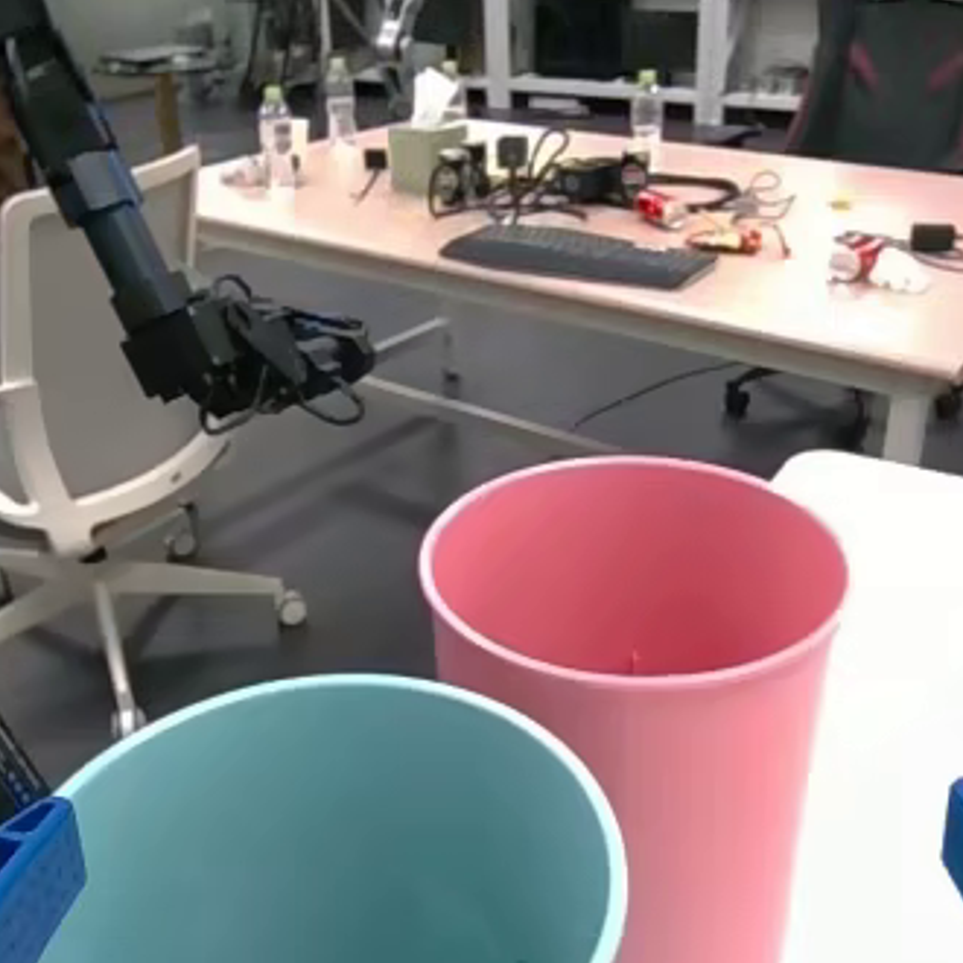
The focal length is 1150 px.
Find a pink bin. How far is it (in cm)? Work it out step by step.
Location: (690, 646)
Opposite edges: (580, 463), (778, 955)
Size in the image = sqrt((778 - 580)^2 + (955 - 463)^2) = 530 px
Actual size: about 22.2 cm
Depth = focal length * actual size / size in the image = 1150 * 22.2 / 530 = 48.2 cm
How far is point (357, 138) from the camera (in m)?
2.75
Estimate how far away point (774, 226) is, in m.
2.05
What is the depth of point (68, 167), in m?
0.55
